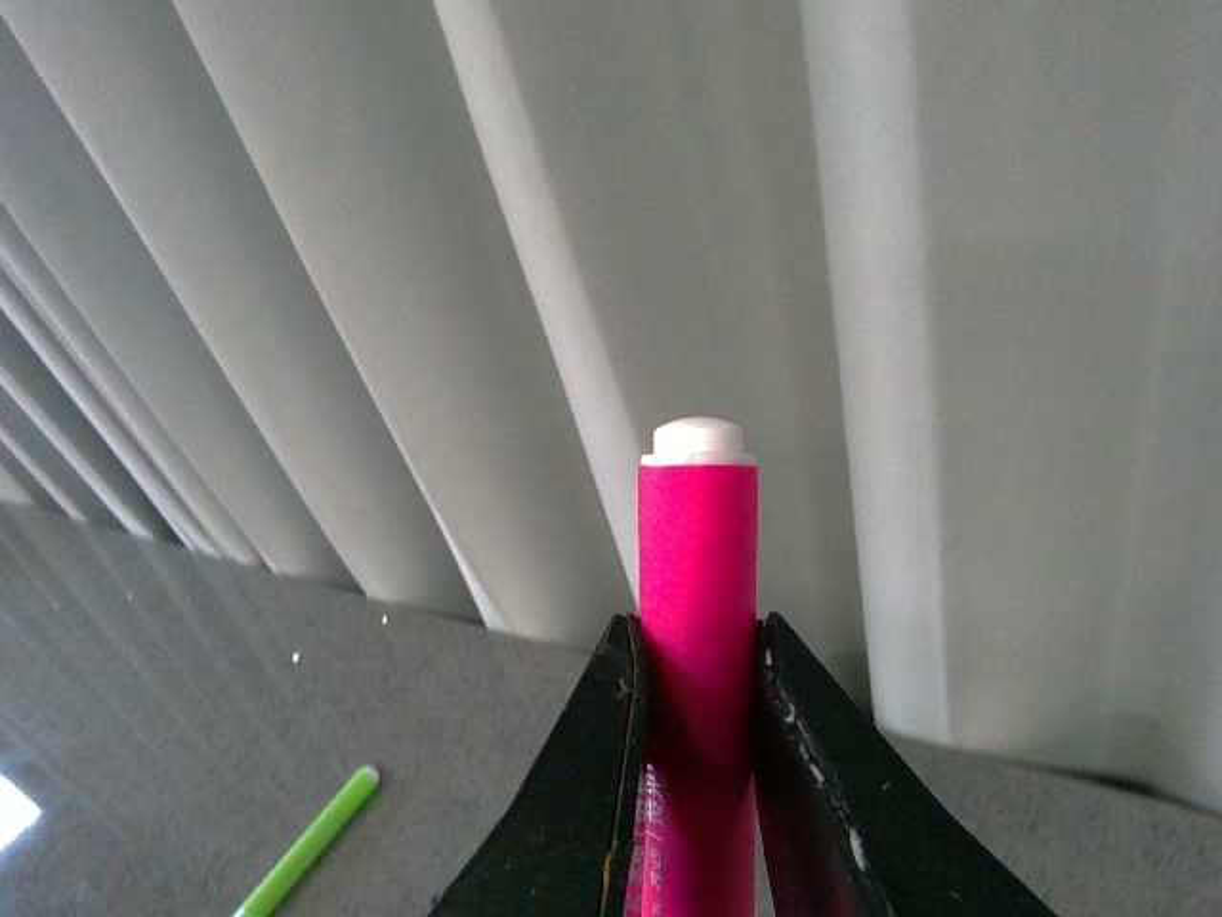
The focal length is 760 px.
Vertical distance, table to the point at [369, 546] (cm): 5.9
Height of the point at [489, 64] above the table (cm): 36.4
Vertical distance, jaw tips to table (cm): 30.7
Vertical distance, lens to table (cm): 38.1
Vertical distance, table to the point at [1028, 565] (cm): 11.5
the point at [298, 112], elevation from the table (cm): 36.6
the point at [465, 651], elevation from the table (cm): 0.0
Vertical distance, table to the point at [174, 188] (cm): 34.5
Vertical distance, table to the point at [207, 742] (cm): 0.0
